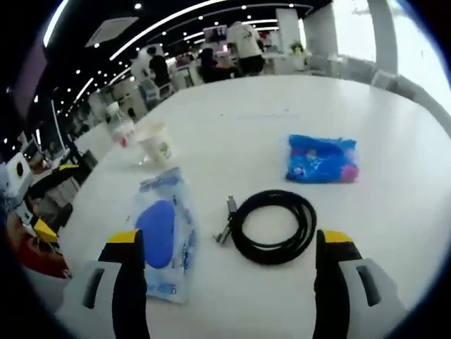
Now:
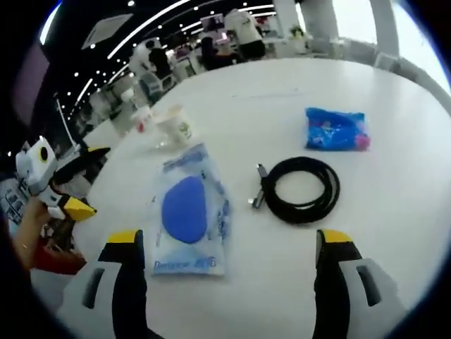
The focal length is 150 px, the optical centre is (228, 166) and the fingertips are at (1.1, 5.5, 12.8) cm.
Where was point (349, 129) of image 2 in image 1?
[337, 158]
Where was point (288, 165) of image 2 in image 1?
[261, 199]
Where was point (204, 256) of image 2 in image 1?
[167, 283]
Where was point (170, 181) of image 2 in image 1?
[145, 202]
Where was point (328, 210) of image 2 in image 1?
[299, 251]
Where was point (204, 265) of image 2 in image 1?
[165, 291]
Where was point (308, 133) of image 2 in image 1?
[289, 162]
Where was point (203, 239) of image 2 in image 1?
[168, 266]
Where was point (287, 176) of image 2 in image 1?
[259, 211]
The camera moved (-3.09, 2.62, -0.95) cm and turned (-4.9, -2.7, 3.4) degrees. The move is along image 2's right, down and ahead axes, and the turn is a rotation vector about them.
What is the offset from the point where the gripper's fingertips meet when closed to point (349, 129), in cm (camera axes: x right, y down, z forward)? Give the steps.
Match in image 1: (337, 158)
Lens distortion: too large to triangulate
Estimated depth ≈ 19.4 cm
Right of the camera ≈ 21.5 cm
Down from the camera ≈ -6.6 cm
From the fingertips = (right, down, depth) - fingertips = (21.5, -6.6, 19.4) - (1.1, 5.5, 12.8) = (20.4, -12.1, 6.6) cm
Between the fingers? no
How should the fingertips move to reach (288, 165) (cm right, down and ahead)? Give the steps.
Match in image 1: (261, 199)
Lens distortion: too large to triangulate
Estimated depth ≈ 20.5 cm
Right of the camera ≈ 8.7 cm
Down from the camera ≈ -0.2 cm
From the fingertips = (right, down, depth) - fingertips = (8.7, -0.2, 20.5) - (1.1, 5.5, 12.8) = (7.6, -5.7, 7.7) cm
Between the fingers? no
